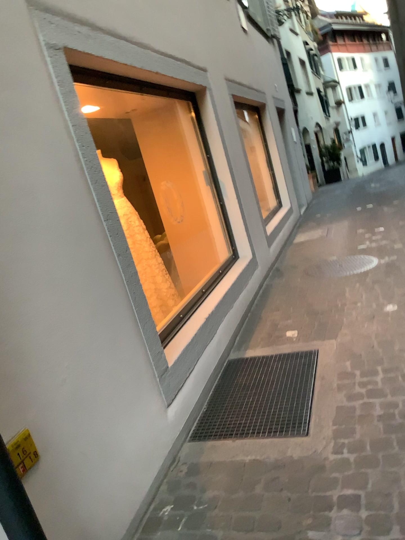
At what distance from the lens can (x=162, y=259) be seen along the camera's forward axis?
4.29 m

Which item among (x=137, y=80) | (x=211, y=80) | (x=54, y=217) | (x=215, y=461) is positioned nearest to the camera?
(x=54, y=217)

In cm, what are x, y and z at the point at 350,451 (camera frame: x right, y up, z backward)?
(64, -81, -195)

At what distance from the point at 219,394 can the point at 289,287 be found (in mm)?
1752

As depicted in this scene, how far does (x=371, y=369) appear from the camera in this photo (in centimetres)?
250

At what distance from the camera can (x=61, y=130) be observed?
197 centimetres

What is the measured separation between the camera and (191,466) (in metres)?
2.17

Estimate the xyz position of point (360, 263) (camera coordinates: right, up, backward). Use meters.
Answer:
(1.52, 0.00, -4.30)

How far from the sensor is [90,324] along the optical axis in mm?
1870

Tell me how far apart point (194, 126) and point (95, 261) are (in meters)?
2.76

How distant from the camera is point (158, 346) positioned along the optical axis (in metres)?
2.42

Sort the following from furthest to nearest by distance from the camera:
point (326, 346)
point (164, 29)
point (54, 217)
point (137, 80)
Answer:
point (164, 29)
point (137, 80)
point (326, 346)
point (54, 217)

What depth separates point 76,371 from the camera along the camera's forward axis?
1717 mm

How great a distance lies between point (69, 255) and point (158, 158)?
2.86 meters

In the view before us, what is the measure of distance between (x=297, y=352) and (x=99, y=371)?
1549mm

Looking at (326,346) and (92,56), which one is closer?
(92,56)

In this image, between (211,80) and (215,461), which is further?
(211,80)

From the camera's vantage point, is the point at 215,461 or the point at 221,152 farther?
the point at 221,152

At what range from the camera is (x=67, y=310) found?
1.75m

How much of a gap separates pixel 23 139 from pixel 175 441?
160 centimetres

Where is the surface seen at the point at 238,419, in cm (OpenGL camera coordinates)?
(20, -84, -244)

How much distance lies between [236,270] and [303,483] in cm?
235

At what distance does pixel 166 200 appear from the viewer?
4.54 metres
